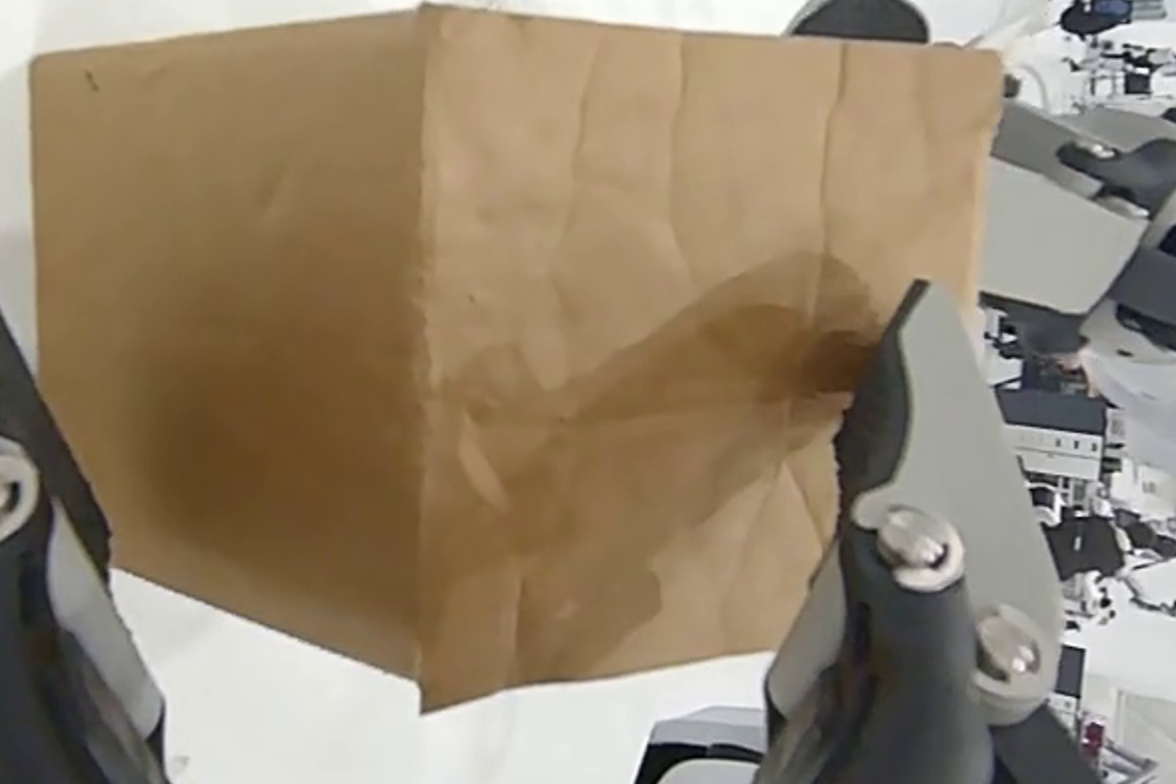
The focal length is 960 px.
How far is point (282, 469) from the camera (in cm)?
11.5
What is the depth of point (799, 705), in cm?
8.3
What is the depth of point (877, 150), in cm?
11.6
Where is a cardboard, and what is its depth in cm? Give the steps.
Location: (458, 348)
Endpoints: (468, 698), (521, 16)
Span in pixels = sqrt((521 - 468)^2 + (698 - 16)^2) = 684 px
True span ≈ 7.7 cm
Depth = focal length * true span / span in pixels = 960 * 7.7 / 684 = 10.8 cm
